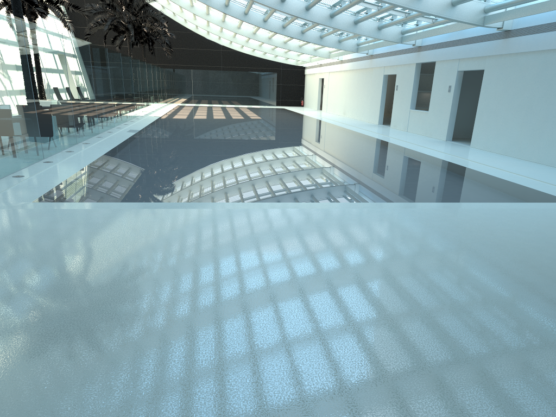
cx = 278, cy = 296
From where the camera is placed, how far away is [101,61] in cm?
1598

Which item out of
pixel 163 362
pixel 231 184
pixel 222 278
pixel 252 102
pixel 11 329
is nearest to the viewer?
pixel 163 362

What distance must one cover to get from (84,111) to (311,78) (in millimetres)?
29481

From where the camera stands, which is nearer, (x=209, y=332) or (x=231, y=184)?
(x=209, y=332)

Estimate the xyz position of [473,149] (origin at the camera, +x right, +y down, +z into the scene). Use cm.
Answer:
(609, -459, 1472)

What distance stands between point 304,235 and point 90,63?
40.9 ft

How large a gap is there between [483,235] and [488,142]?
10067mm

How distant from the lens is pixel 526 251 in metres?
5.28

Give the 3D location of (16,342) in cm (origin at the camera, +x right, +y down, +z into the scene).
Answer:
(-172, 30, 311)

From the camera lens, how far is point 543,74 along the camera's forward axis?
11837 mm

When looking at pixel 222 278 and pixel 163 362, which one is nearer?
pixel 163 362

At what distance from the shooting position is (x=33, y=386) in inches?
105

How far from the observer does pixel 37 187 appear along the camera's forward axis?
7725 millimetres

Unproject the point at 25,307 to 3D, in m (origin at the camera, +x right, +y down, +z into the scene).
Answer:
(-1.92, 0.08, 3.61)

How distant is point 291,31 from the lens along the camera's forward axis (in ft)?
75.9

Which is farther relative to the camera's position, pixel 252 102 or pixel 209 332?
pixel 252 102

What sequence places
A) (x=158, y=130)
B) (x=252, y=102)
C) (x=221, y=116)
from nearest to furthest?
(x=158, y=130), (x=221, y=116), (x=252, y=102)

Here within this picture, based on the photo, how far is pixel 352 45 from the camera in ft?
77.9

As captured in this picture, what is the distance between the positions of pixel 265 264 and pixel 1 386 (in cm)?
257

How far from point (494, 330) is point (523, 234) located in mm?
2988

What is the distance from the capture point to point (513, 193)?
855 cm

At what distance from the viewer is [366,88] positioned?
83.2ft

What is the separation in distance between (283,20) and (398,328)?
23.8 metres
